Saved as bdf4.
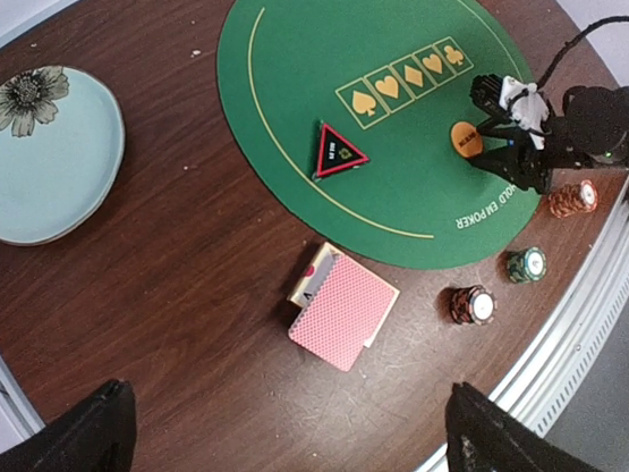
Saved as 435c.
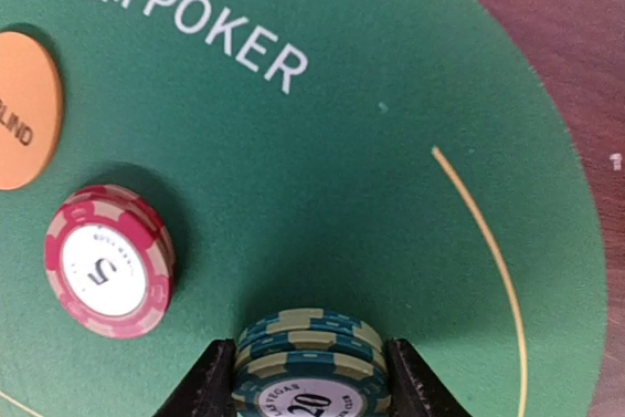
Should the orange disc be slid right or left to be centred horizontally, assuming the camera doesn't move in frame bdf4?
left

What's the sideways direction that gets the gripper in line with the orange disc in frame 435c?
left

